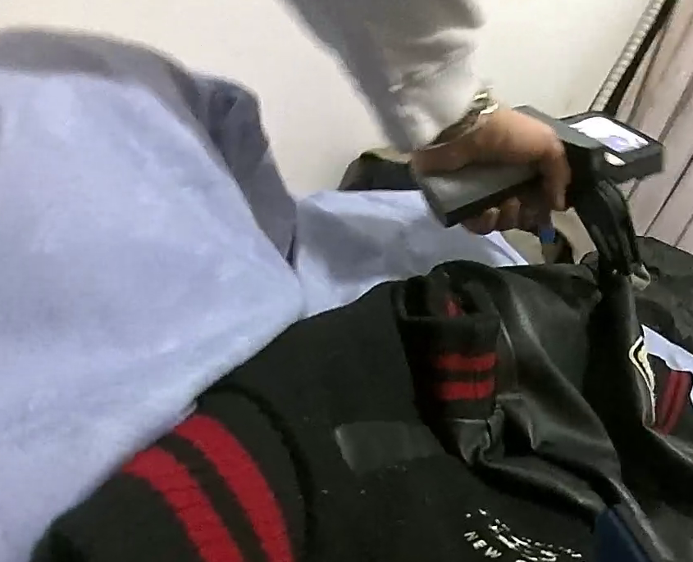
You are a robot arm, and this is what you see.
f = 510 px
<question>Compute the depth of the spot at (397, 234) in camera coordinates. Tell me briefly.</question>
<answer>Somewhere near 41.7 centimeters.</answer>
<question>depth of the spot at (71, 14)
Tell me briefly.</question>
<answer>Estimated at 44.2 centimeters.</answer>
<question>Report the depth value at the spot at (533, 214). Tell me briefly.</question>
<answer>I'd estimate 36.0 centimeters.</answer>
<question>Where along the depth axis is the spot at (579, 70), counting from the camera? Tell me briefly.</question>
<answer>I'd say 140.9 centimeters.</answer>
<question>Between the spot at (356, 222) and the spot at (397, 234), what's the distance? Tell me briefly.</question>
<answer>The distance is about 3.5 centimeters.</answer>
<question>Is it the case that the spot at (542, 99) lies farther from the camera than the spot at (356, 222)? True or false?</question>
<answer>True.</answer>
